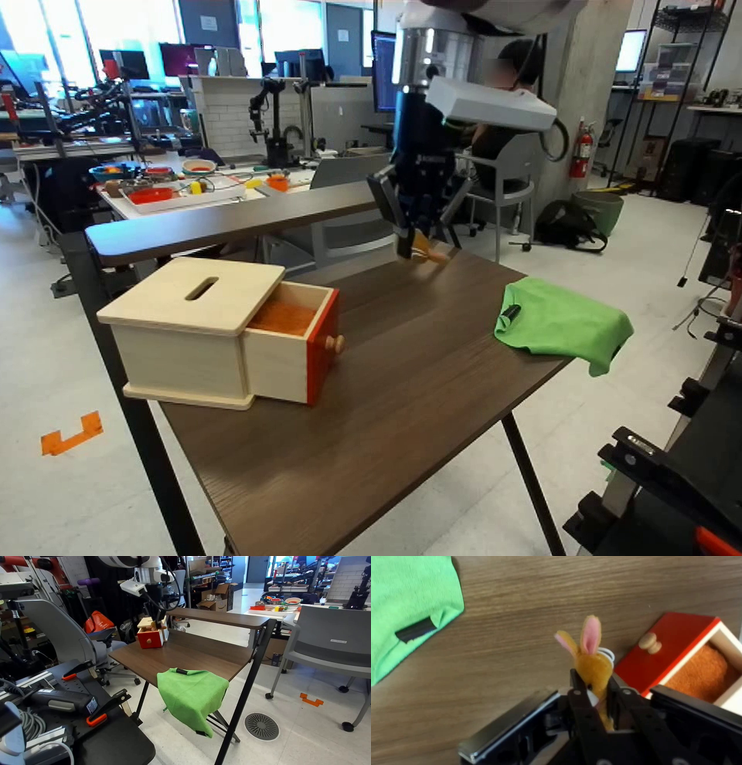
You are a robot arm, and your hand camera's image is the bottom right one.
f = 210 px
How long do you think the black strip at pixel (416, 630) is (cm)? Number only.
5
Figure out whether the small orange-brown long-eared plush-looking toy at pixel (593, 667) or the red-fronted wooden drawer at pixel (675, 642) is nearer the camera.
small orange-brown long-eared plush-looking toy
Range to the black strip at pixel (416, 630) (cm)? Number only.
28
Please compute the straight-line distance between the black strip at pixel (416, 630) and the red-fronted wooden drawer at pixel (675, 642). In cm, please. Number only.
32
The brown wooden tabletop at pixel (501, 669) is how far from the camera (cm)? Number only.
32
